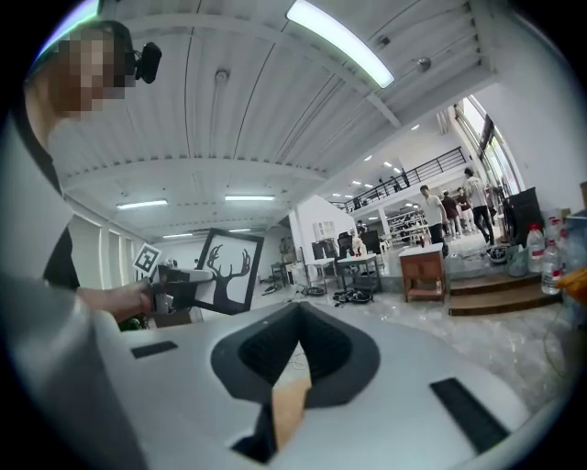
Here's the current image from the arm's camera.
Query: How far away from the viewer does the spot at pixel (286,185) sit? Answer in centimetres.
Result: 349.3 centimetres
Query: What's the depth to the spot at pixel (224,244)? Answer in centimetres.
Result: 33.4 centimetres
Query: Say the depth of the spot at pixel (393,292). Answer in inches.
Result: 84.0 inches
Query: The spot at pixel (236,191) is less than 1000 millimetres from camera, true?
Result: no
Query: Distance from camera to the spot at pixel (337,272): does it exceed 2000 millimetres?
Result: yes
